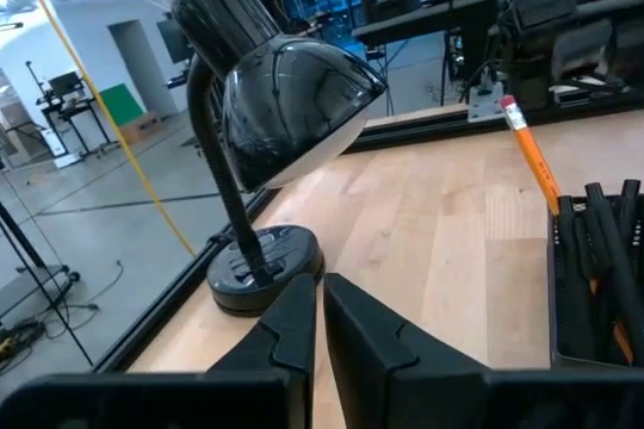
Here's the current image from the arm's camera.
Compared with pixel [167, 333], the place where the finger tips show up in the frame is higher.
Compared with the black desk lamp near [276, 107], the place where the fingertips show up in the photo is lower.
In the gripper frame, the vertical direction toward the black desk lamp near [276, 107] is up.
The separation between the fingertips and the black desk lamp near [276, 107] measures 17.7 cm.
